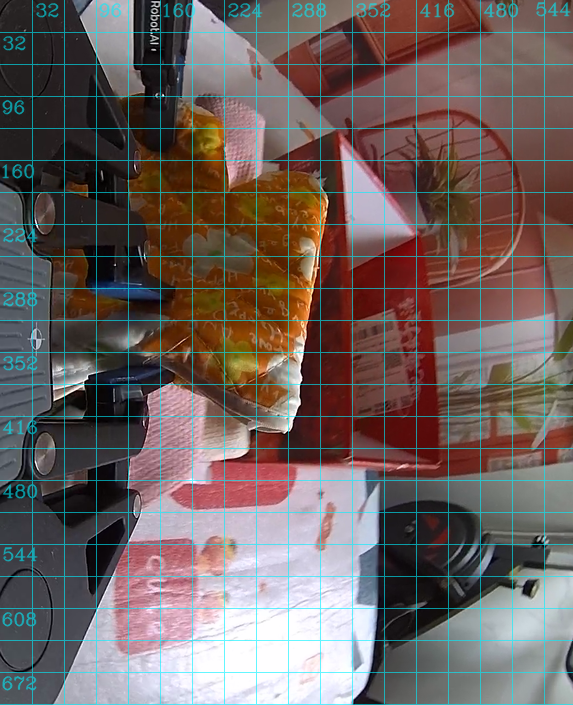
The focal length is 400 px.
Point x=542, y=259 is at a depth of 789 mm.
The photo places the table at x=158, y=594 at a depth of 271 mm.
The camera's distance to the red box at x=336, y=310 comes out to 309 mm.
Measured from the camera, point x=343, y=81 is 890 mm away.
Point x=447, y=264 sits 920 mm from the camera.
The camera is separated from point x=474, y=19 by 657 mm.
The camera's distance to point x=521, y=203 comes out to 777 mm.
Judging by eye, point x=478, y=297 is 900 mm from the camera.
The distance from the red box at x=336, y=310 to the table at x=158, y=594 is 263 mm.
